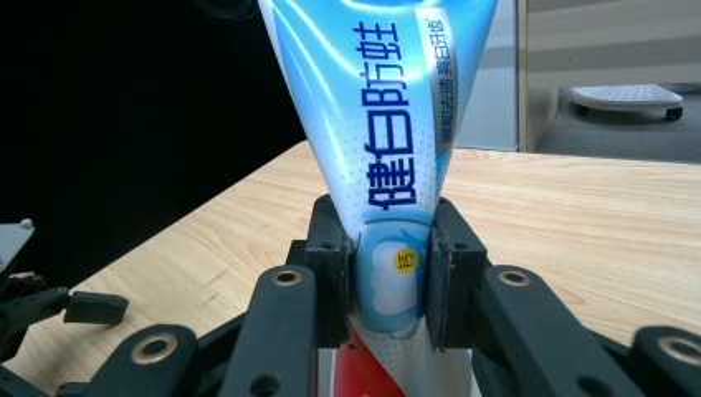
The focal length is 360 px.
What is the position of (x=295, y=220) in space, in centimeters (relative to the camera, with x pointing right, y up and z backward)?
(-5.8, -2.4, -37.8)

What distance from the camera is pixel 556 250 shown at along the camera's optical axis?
257mm

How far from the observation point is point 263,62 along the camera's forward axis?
151.6 cm

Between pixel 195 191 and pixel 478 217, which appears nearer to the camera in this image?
pixel 478 217

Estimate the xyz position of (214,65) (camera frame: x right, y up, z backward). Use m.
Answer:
(-0.510, 0.499, -1.346)

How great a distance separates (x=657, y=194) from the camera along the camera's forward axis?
0.28 m

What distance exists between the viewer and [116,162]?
1158mm

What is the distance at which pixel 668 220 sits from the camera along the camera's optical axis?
0.26m

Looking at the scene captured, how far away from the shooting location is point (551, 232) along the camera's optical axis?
0.897 ft

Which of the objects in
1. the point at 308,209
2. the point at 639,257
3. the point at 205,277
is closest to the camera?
the point at 639,257

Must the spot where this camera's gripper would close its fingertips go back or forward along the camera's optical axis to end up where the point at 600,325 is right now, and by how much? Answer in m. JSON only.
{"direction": "forward", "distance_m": 0.089}

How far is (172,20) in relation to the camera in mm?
1189

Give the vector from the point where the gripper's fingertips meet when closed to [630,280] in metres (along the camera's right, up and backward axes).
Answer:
(0.166, -0.045, -0.109)

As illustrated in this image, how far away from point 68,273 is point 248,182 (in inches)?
40.11

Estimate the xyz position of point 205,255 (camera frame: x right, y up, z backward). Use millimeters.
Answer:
(-145, -58, -361)

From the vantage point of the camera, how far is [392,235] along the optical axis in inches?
3.23

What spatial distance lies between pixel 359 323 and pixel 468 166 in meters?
0.33

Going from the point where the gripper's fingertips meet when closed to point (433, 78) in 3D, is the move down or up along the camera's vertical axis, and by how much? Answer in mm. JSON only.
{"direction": "up", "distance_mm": 34}

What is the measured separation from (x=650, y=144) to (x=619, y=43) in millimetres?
481

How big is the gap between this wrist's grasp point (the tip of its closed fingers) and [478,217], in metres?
0.22

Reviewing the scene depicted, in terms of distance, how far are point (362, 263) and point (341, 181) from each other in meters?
0.02

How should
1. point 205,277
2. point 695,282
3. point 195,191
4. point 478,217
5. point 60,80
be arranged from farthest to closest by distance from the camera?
1. point 195,191
2. point 60,80
3. point 205,277
4. point 478,217
5. point 695,282

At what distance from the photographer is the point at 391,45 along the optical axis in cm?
8.1

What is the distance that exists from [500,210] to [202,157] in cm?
131.3

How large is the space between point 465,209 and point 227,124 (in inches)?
51.98

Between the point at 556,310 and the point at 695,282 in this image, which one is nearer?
the point at 556,310

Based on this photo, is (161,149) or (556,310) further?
(161,149)
